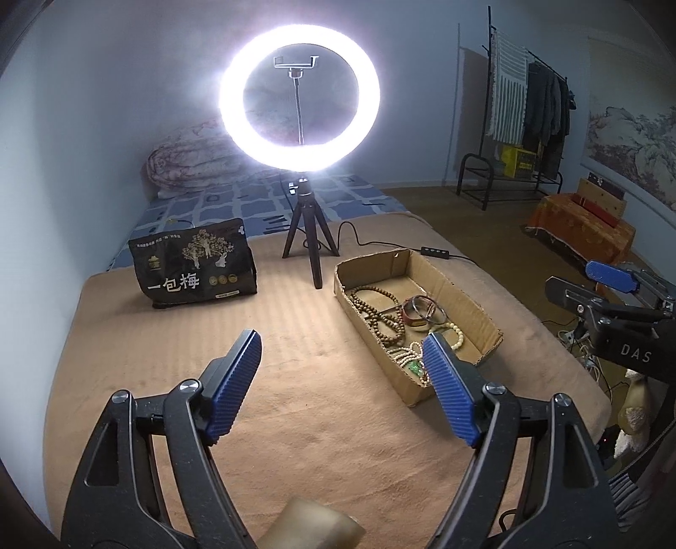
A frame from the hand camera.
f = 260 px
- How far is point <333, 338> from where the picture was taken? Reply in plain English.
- From where the picture was taken, point <333, 338> is about 39.0 centimeters away.
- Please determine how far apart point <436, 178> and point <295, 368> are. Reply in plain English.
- Point <436, 178> and point <295, 368> sit about 214.3 centimeters from each other.
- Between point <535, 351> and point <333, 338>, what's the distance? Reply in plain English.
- The real-world distance between point <535, 351> and point <333, 338> is approximately 36.2 centimeters.
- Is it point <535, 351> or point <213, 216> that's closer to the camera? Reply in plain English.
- Measured from the camera, the closer of point <535, 351> and point <213, 216> is point <535, 351>.
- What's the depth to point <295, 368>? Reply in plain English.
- From the viewpoint of this photo, point <295, 368> is 34.3 centimeters away.
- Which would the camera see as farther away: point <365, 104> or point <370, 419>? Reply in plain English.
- Ranking point <365, 104> and point <370, 419> by depth, the farther comes out as point <365, 104>.
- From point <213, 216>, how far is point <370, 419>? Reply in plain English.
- In the real scene, point <213, 216> and point <370, 419> are separated by 77.0 centimeters, point to point.
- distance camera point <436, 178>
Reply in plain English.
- Point <436, 178> lies at roughly 205.9 centimeters from the camera.
